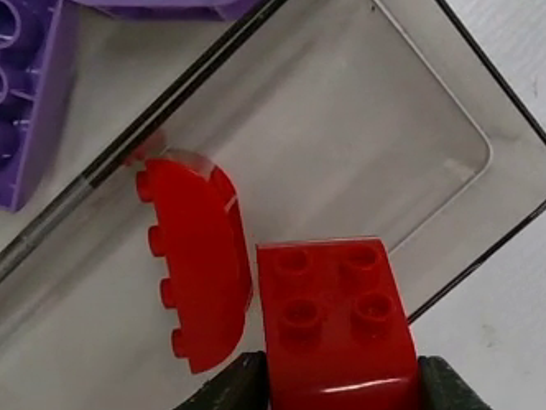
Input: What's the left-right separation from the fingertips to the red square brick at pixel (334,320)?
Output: Estimate: 1 mm to the left.
